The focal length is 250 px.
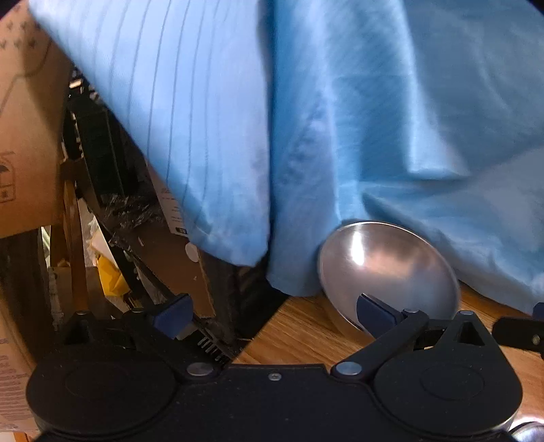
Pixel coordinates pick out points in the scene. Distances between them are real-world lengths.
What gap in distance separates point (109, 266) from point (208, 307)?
0.639m

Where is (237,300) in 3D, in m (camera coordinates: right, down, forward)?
(-0.034, 0.059, 0.222)

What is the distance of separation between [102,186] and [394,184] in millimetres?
439

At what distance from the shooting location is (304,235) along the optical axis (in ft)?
0.567

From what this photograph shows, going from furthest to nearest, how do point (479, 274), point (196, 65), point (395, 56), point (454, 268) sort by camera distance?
point (454, 268), point (479, 274), point (395, 56), point (196, 65)

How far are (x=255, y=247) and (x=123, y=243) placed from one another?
0.294 m

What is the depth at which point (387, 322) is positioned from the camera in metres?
0.102

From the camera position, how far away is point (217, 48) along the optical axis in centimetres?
6.9

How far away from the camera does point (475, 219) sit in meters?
0.209

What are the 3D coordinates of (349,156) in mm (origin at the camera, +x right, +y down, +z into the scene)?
(60, -63, 194)

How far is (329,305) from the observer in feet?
0.553

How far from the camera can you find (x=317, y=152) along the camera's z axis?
0.127m

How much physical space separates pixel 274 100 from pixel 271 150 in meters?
0.027

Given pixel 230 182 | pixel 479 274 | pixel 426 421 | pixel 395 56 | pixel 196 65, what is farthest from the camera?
pixel 479 274

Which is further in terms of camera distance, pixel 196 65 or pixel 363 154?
pixel 363 154

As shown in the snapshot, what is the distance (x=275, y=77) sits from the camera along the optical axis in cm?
10.1

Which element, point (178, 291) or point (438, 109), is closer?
point (438, 109)

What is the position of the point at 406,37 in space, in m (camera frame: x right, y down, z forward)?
(0.086, -0.129, 0.113)

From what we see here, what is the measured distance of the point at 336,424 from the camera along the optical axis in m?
0.040

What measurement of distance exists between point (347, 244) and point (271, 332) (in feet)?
0.319

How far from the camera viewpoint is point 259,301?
9.61 inches

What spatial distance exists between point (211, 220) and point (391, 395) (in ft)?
0.250
